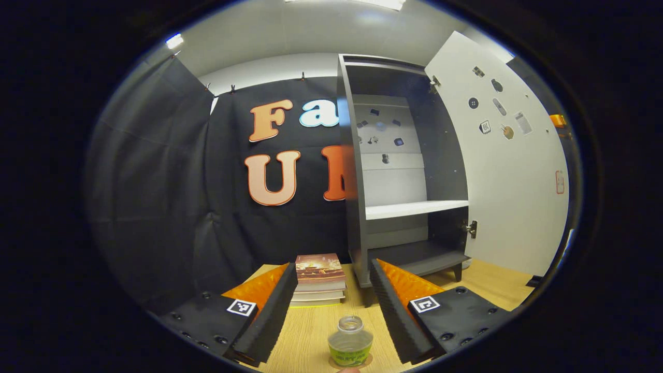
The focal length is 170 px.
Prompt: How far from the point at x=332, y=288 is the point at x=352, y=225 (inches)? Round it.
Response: 10 inches

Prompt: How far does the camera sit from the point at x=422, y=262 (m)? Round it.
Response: 0.40 meters

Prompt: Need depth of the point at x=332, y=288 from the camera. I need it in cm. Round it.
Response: 42 centimeters

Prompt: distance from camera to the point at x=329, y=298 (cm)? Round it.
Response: 42 centimeters

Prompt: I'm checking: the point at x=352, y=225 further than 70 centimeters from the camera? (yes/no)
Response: no

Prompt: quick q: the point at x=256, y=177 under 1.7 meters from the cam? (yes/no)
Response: yes

